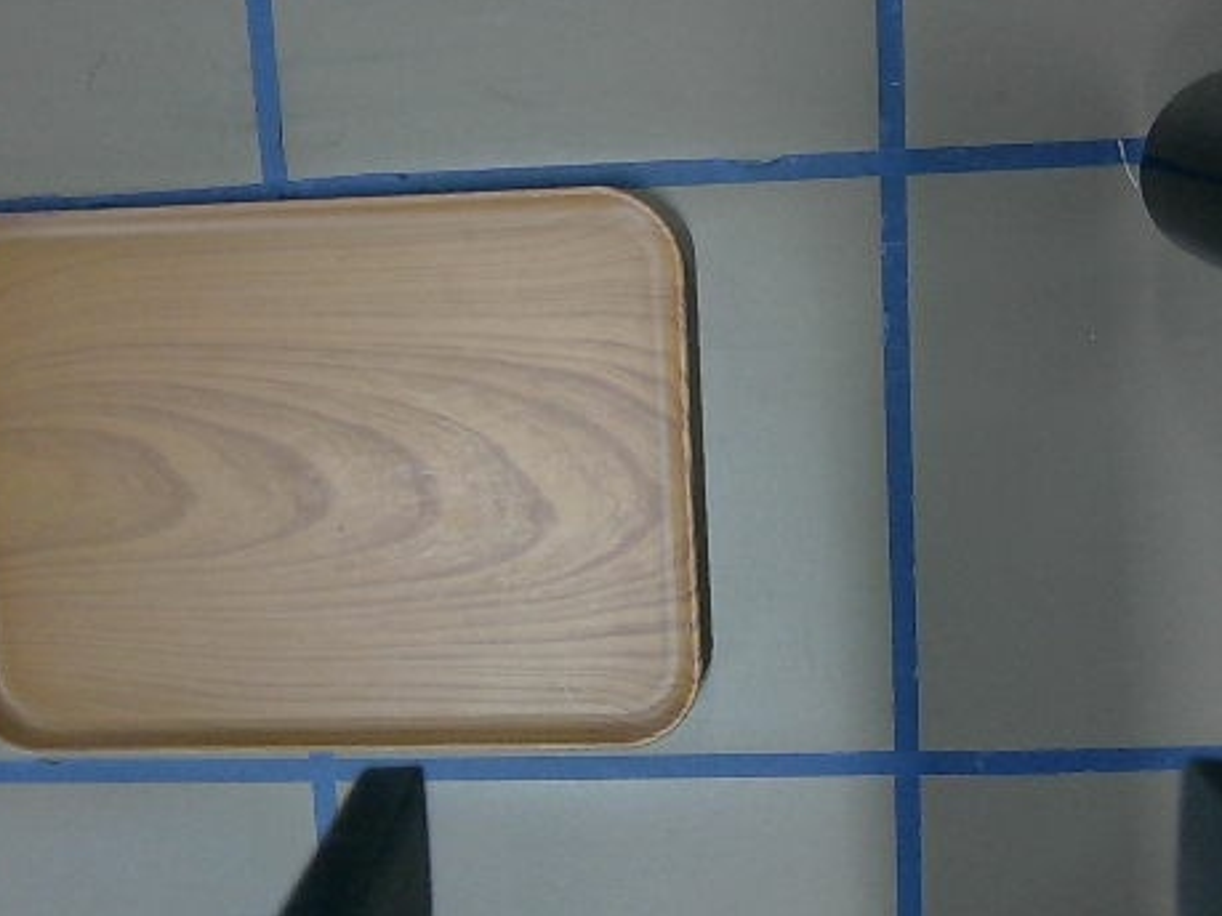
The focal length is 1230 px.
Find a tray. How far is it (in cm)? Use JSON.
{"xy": [315, 477], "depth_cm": 50.1}
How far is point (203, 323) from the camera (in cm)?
49.7
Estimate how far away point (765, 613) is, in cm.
49.7
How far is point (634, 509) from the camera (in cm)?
49.3
